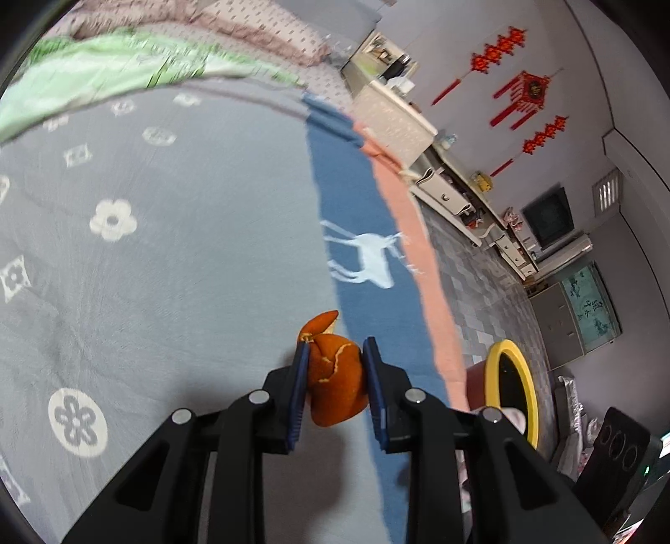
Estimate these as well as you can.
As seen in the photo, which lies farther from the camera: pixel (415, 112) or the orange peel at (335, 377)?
pixel (415, 112)

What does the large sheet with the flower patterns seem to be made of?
It seems to be made of woven fabric.

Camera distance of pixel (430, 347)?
11.1 inches

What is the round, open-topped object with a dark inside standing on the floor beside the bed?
It looks like a trash bin.

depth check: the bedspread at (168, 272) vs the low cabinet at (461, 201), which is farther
the low cabinet

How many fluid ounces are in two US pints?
32 fluid ounces

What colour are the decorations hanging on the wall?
Mostly red

